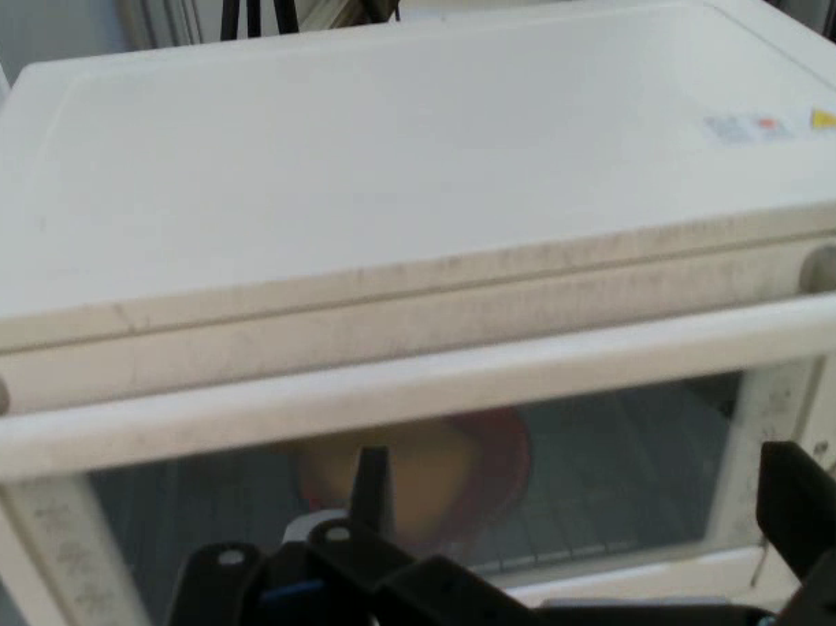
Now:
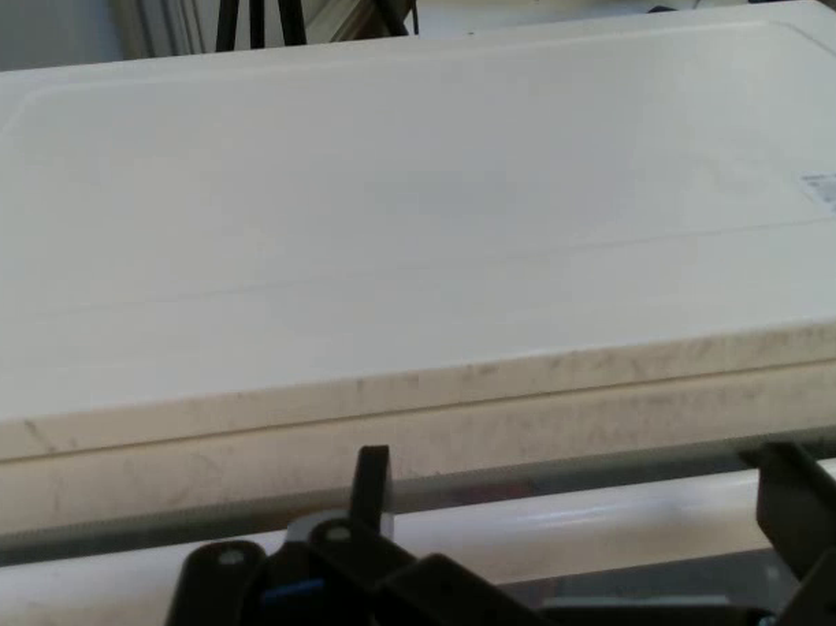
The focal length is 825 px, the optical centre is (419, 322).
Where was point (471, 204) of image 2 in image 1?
[442, 149]
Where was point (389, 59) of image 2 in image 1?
[373, 42]
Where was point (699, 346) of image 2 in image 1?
[613, 239]
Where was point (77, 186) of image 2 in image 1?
[124, 148]
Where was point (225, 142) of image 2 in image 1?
[240, 112]
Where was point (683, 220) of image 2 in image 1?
[607, 154]
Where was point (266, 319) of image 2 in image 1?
[285, 234]
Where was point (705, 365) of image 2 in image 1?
[618, 255]
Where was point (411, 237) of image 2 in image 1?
[395, 174]
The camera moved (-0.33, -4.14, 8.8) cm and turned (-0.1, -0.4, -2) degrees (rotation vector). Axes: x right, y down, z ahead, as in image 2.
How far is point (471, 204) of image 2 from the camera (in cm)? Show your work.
Match in image 1: (442, 149)
Lens distortion: small
With the camera's turn undone = (442, 149) rotated by (0.1, 0.4, 2) degrees = (454, 148)
Disparity in y = 148 - 204 = -56 px
Pixels from centre = 148 - 322 = -174 px
Depth = (focal length · move down - pixels from centre · move ahead) / disparity = (825 · (-4.14) - (-174) · 8.8) / (-56) = (-3415.5 - (-1531.2)) / (-56) = -1884.3 / (-56) = 33.6 cm
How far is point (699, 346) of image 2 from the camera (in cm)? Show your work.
Match in image 1: (613, 239)
Lens distortion: small
With the camera's turn undone = (613, 239) rotated by (0.1, 0.4, 2) degrees = (622, 244)
Disparity in y = 244 - 346 = -102 px
Pixels from centre = 244 - 322 = -78 px
Depth = (focal length · move down - pixels from centre · move ahead) / disparity = (825 · (-4.14) - (-78) · 8.8) / (-102) = (-3415.5 - (-686.4)) / (-102) = -2729.1 / (-102) = 26.8 cm
